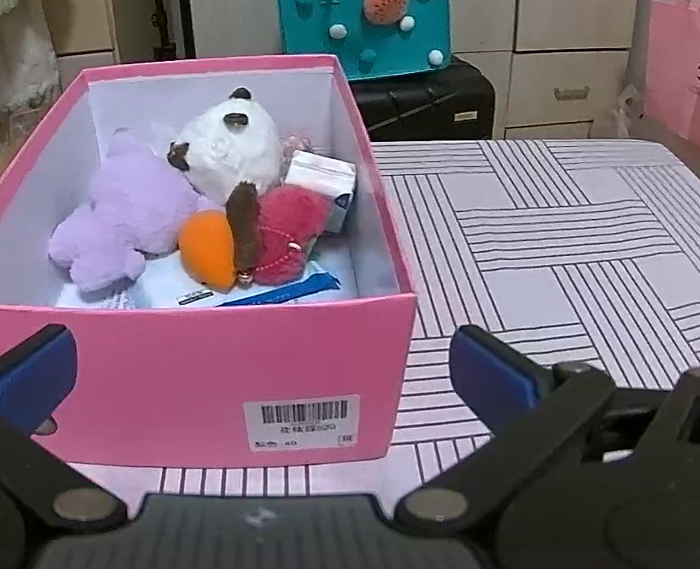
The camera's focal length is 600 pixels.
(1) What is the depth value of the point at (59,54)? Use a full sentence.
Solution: From the viewpoint of this photo, the point at (59,54) is 1136 mm away.
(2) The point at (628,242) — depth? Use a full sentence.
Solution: From the viewpoint of this photo, the point at (628,242) is 445 mm away.
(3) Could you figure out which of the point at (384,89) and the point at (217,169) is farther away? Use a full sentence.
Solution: Out of the point at (384,89) and the point at (217,169), the one further from the camera is the point at (384,89).
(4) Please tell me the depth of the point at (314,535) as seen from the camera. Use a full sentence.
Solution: The distance from the camera to the point at (314,535) comes out to 60 mm.
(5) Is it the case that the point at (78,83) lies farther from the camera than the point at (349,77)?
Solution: no
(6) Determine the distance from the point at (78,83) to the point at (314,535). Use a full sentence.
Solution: In the real scene, the point at (78,83) and the point at (314,535) are separated by 438 mm, point to point.
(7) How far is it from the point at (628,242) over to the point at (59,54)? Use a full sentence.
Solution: The real-world distance between the point at (628,242) and the point at (59,54) is approximately 1197 mm.
